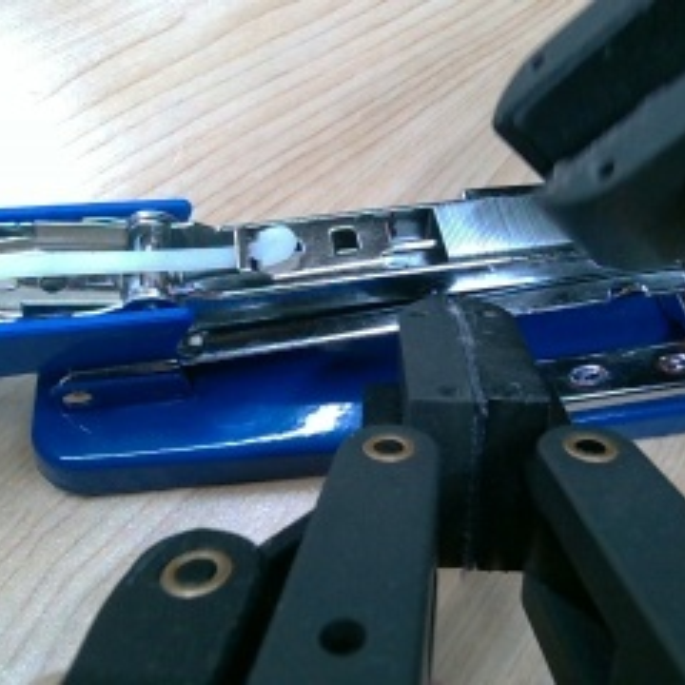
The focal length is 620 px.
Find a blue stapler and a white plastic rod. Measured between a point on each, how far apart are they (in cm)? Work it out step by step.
Blue stapler: at (201, 335), depth ≈ 10.1 cm
White plastic rod: at (29, 264), depth ≈ 9.4 cm
Gap across the image ≈ 2.6 cm
Depth gap = 10.1 - 9.4 = 0.7 cm
Straight-line distance = √(gap across the image² + depth gap²) = √(2.6² + 0.7²) = 2.7 cm
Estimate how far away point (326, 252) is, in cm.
10.1
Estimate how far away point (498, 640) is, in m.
0.10
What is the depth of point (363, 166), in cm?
16.2
